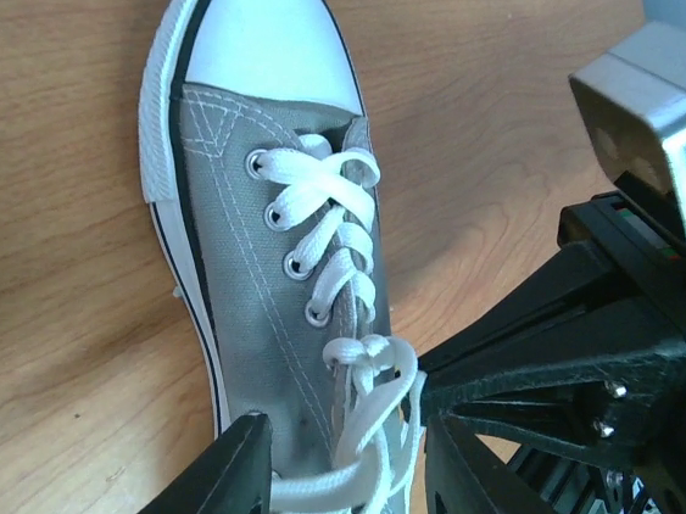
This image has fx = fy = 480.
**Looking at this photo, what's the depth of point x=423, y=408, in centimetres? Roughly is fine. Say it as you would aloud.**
fifteen centimetres

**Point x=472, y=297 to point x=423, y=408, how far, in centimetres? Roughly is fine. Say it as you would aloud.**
fourteen centimetres

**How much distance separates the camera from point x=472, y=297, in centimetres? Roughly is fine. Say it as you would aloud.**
twenty-eight centimetres

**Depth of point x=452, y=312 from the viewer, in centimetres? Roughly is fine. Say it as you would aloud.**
twenty-six centimetres

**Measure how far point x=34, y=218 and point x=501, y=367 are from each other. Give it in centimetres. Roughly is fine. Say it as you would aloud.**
fifteen centimetres

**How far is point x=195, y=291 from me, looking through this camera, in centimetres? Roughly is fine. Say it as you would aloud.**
fifteen centimetres

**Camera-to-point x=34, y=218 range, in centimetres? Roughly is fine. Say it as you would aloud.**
fourteen centimetres

